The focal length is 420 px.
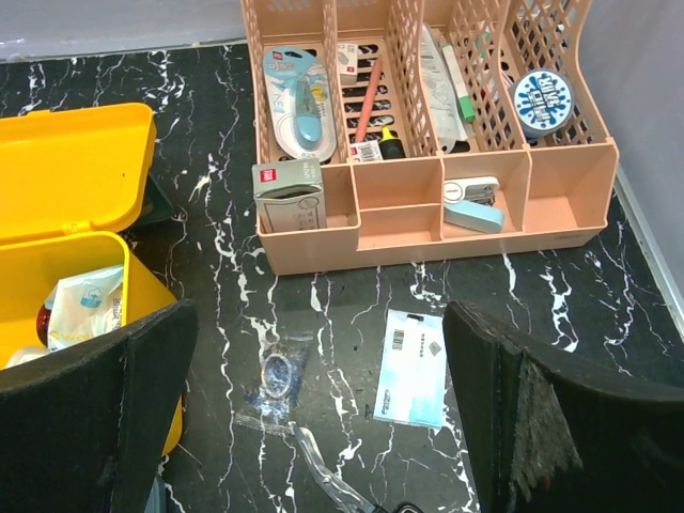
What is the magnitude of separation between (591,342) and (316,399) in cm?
26.5

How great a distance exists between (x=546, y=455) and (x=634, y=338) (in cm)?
40.3

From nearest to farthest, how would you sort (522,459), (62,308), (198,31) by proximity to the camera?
1. (522,459)
2. (62,308)
3. (198,31)

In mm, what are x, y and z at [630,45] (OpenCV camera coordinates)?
(339, -254, 491)

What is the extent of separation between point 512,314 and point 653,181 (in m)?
0.24

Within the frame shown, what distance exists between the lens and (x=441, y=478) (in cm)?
35.0

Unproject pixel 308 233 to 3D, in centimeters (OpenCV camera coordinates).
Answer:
(-2.8, -2.2, 34.4)

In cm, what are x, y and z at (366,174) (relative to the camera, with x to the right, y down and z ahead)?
(2.1, -7.7, 37.8)

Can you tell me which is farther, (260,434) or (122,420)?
(260,434)

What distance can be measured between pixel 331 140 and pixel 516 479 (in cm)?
42.3

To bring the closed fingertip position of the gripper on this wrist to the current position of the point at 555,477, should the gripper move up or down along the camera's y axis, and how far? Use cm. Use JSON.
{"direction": "down", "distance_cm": 2.3}

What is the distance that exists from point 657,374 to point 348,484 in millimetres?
301

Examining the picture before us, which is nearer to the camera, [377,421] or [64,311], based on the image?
[64,311]

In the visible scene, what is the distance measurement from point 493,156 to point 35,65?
567 millimetres

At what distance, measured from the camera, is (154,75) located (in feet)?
1.72

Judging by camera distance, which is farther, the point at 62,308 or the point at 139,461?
the point at 62,308

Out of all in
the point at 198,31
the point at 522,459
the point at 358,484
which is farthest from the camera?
the point at 198,31

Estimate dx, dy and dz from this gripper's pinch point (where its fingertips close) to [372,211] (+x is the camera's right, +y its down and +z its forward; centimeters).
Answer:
(3.5, -6.2, 23.3)

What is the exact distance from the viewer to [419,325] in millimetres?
399

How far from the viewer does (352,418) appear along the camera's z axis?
368 mm

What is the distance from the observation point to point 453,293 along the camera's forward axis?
0.41m

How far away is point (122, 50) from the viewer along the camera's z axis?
0.54 metres

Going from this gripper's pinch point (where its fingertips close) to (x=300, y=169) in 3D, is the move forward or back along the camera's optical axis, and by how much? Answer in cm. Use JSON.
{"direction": "forward", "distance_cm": 17.8}

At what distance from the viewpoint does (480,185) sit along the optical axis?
404mm

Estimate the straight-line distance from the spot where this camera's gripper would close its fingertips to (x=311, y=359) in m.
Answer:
0.25

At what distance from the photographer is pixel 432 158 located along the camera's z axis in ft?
1.21

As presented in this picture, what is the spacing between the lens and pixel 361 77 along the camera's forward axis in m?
0.52
